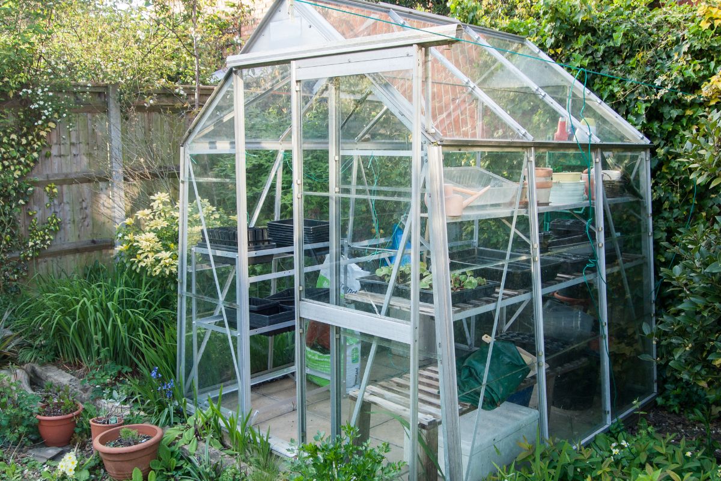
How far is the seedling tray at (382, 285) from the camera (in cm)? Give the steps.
Endpoints: (359, 281), (399, 288)
Physical size ≈ 21.4 cm
Apparent size = √((399 - 359)² + (288 - 281)²) = 41 px
Focal length ≈ 620 px
Distance = focal length · physical size / apparent size = 620 · 21.4 / 41 = 323.6 cm
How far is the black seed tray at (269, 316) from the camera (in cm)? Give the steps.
Endpoints: (249, 319), (294, 310)
Physical size ≈ 31.3 cm
Apparent size = √((294 - 249)² + (319 - 310)²) = 46 px
Distance = focal length · physical size / apparent size = 620 · 31.3 / 46 = 421.9 cm
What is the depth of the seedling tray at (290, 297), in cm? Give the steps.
Endpoints: (267, 297), (329, 296)
Physical size ≈ 35.9 cm
Apparent size = √((329 - 267)² + (297 - 296)²) = 62 px
Distance = focal length · physical size / apparent size = 620 · 35.9 / 62 = 359.0 cm
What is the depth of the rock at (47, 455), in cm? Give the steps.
Endpoints: (27, 451), (66, 451)
Physical size ≈ 25.8 cm
Apparent size = 66 - 27 = 39 px
Distance = focal length · physical size / apparent size = 620 · 25.8 / 39 = 410.2 cm
